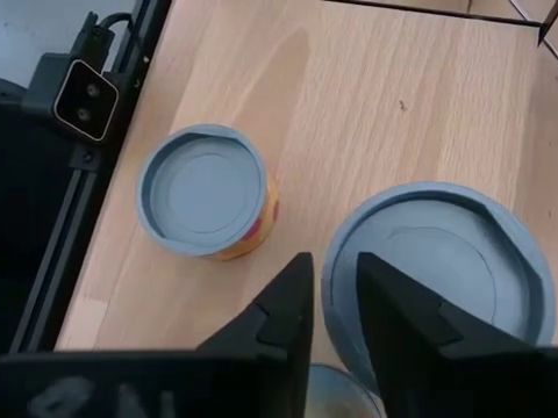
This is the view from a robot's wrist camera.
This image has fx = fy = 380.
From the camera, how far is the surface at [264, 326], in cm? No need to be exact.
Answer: It's roughly 6 cm from the lens.
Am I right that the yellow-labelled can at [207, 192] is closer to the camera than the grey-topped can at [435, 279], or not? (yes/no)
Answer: no
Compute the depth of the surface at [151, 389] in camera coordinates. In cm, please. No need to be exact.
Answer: Depth: 3 cm.
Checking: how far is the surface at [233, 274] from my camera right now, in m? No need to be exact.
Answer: The surface at [233, 274] sits about 0.20 m away.
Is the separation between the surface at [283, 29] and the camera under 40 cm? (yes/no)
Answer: yes
